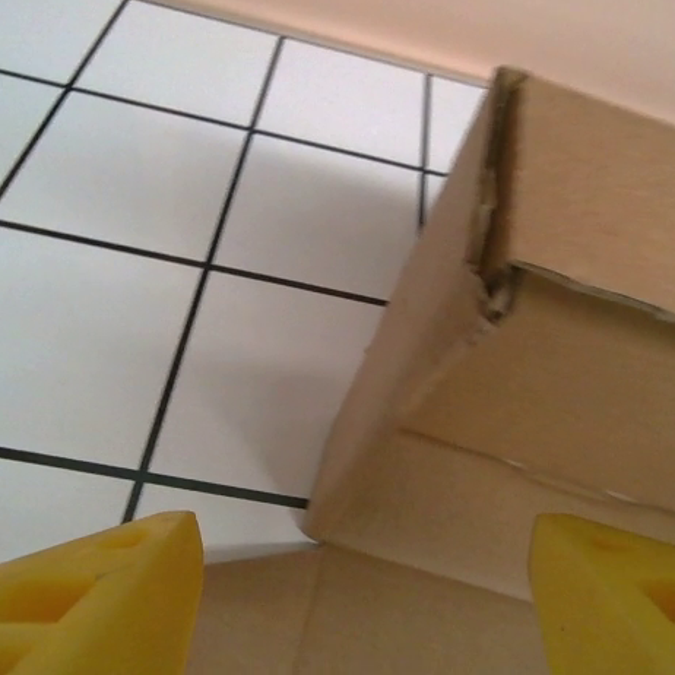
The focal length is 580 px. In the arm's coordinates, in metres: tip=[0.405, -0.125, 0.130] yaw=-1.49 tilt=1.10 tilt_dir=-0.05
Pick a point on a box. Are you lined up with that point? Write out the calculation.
Box: pixel (621, 269)
Spot straight below the gripper: (276, 640)
Gap right in the image ≈ 0.027 m
Gap up in the image ≈ 0.028 m
Image right, in the arm's axes = (cos(yaw), sin(yaw)) = (cos(-1.49), sin(-1.49)) = (0.081, -0.997)
Image up, in the arm's axes = (-sin(yaw), cos(yaw)) = (0.997, 0.081)
Move = gap right × image right + gap up × image up = 0.027 × (0.081, -0.997) + 0.028 × (0.997, 0.081) = (0.030, -0.025) m
New position = tip + move = (0.405, -0.125) + (0.030, -0.025) = (0.435, -0.150) m
Length of the move = √(0.030² + (-0.025)²) = 0.039 m
Lined up (within 0.02 m)? 0.039 ≥ 0.02, so no
